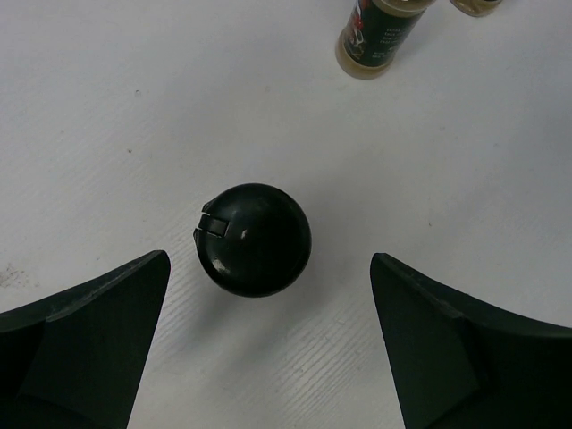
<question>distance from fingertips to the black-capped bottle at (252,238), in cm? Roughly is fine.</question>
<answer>3 cm</answer>
